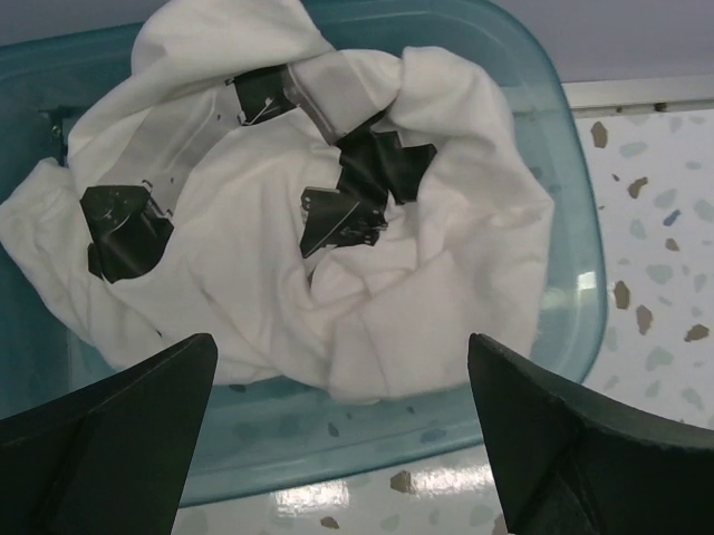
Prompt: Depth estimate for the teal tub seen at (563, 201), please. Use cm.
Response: 23.7 cm

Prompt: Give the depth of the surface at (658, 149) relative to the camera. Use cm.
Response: 32.1 cm

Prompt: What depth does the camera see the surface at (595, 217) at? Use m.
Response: 0.230 m

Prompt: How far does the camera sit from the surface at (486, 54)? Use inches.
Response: 9.8 in

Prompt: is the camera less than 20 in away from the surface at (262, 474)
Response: yes

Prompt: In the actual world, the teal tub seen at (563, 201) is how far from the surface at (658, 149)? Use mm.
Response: 147 mm

